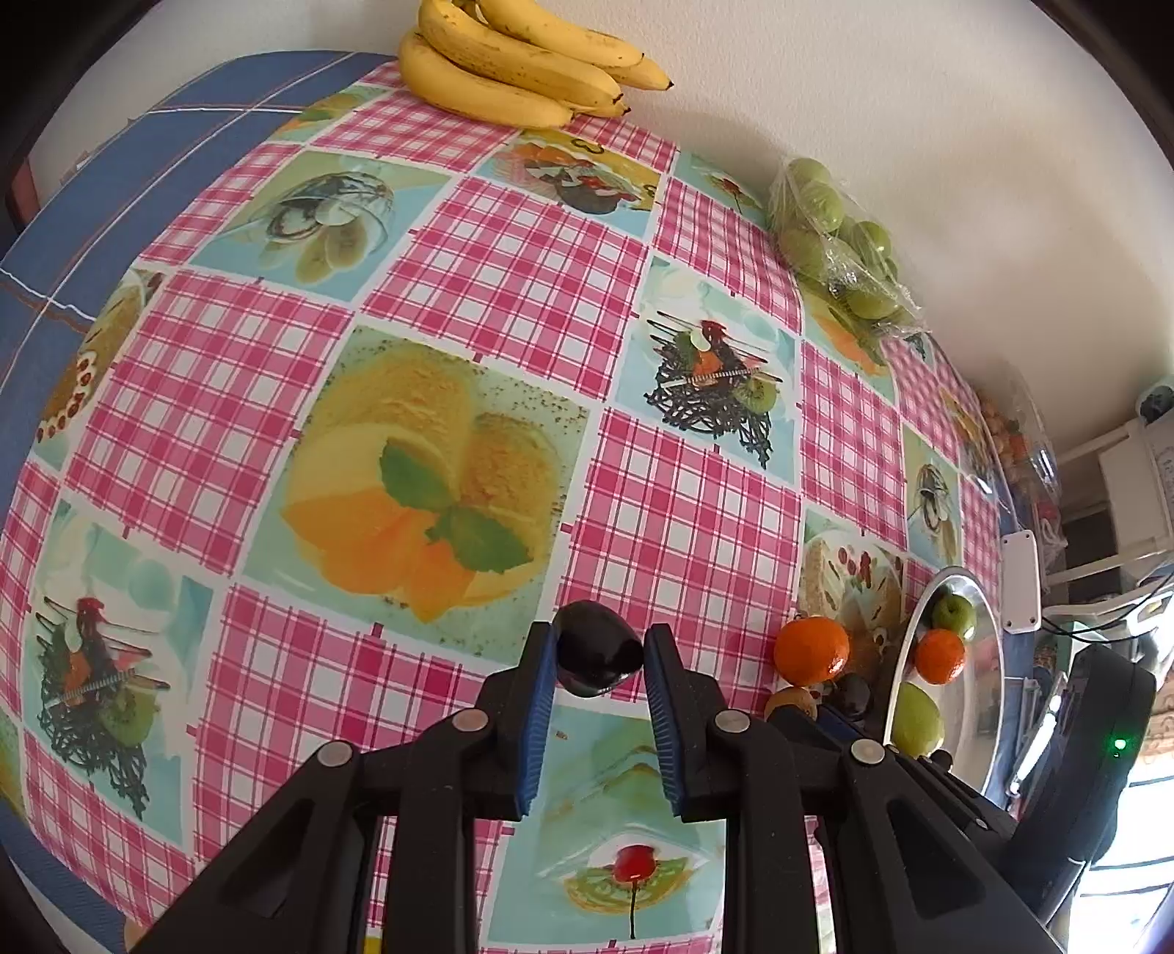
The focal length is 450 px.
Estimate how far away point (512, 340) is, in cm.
19.4
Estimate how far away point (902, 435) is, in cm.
31.1
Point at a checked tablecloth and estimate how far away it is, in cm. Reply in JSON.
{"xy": [499, 271], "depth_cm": 20.2}
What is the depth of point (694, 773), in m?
0.066
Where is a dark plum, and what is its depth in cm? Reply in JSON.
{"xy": [599, 658], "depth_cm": 11.7}
